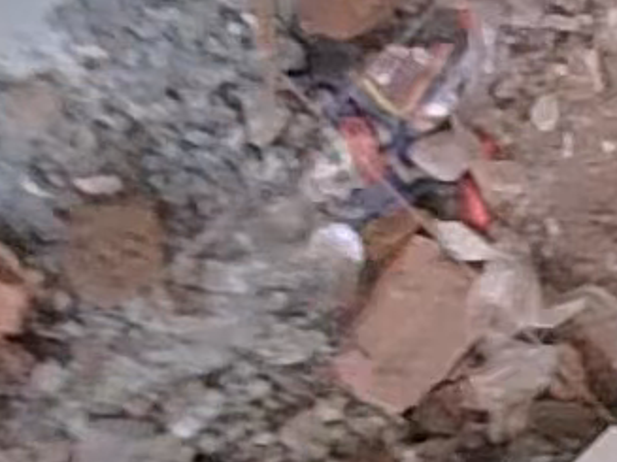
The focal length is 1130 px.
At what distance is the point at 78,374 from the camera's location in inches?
35.45

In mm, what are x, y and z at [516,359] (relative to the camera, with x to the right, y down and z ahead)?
(158, 98, 853)

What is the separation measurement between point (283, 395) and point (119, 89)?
0.286 metres

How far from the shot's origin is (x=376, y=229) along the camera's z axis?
2.920 feet

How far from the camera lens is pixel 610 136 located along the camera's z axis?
902 millimetres

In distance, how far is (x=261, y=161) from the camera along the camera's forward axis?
940 mm

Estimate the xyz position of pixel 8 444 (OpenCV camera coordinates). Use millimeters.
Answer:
(-234, 167, 901)

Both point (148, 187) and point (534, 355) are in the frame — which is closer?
point (534, 355)

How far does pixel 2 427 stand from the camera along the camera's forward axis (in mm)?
908

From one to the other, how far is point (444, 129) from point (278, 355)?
0.225 m

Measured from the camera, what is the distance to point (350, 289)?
0.889m

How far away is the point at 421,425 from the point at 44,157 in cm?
37.2

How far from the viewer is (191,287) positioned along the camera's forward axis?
88.6 cm

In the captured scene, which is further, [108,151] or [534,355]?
[108,151]

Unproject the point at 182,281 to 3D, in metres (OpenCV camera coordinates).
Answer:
(-0.098, 0.040, 0.887)

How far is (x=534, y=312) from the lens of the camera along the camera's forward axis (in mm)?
861

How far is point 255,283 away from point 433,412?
170mm

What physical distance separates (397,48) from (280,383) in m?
0.285

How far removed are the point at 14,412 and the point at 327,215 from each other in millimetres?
293

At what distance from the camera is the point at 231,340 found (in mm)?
902
